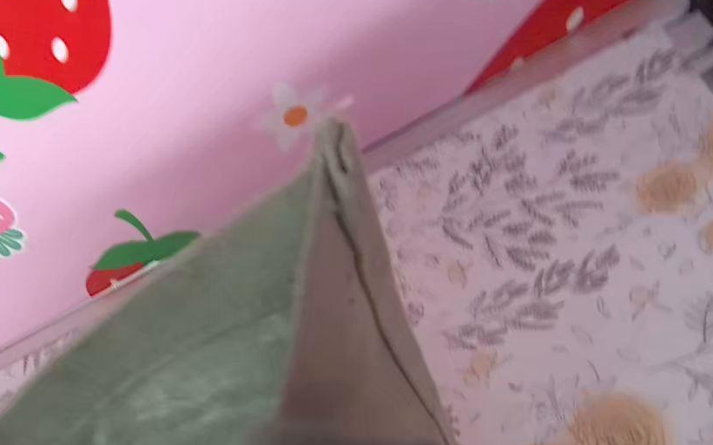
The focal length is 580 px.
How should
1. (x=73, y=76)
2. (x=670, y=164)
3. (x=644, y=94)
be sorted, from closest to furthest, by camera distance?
(x=73, y=76) < (x=670, y=164) < (x=644, y=94)

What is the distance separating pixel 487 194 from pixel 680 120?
109 mm

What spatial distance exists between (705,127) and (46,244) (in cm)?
49.0

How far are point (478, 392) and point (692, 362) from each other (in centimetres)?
10.5

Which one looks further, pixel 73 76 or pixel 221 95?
pixel 221 95

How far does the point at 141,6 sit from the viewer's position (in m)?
0.37

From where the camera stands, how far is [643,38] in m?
0.46

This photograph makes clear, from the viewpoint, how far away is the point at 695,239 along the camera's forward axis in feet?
1.28

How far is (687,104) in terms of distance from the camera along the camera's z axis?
1.414ft

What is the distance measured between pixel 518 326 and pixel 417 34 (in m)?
0.19

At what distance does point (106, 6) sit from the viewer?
0.36 m

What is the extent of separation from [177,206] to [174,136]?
7.7cm

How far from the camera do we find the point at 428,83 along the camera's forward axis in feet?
1.56

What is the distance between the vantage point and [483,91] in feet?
1.62

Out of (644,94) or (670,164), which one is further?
(644,94)

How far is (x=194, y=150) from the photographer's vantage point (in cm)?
46.9

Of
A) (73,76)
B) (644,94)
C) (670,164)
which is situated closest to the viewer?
(73,76)

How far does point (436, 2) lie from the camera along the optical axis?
1.396ft

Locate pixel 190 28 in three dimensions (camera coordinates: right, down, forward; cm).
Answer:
(-11.3, -12.0, 39.1)

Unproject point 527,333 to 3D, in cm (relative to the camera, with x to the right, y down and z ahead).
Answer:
(9.8, 6.6, 39.6)

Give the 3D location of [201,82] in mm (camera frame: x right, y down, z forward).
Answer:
(-115, -94, 425)

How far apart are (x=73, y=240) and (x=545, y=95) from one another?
1.300 feet

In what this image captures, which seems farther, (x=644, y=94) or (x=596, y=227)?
(x=644, y=94)
